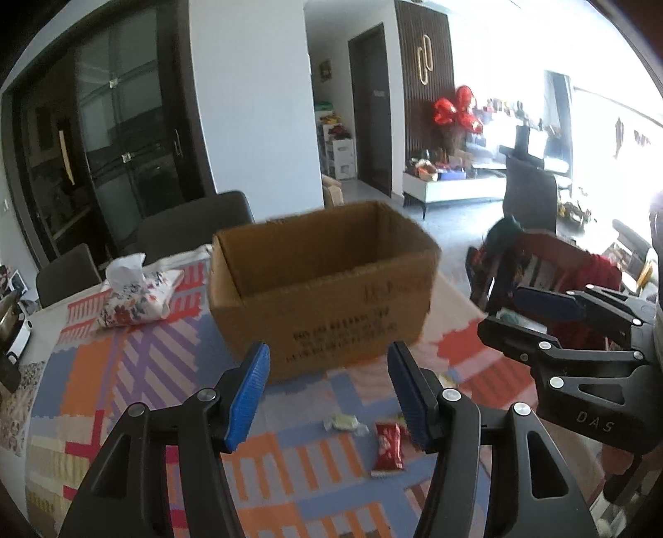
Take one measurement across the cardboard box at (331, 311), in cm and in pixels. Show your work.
True size ≈ 19.9 cm
Edge pixels: (311, 212), (342, 365)
Size in pixels = √((342 - 311)² + (365 - 212)²) = 156 px
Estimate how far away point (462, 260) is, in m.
1.693
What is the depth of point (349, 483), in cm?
19.3
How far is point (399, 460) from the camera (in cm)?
19.5
